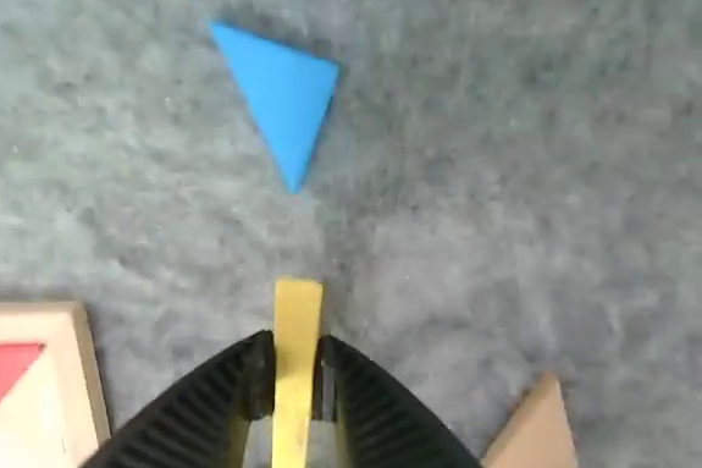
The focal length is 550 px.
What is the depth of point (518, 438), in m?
0.176
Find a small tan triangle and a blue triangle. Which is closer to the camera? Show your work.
Small tan triangle: at (532, 449), depth ≈ 17.6 cm
Blue triangle: at (288, 84), depth ≈ 14.0 cm
Comparison: 14.0 < 17.6
Closer to the camera: blue triangle
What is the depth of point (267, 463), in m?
0.191
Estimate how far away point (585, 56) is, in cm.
14.3
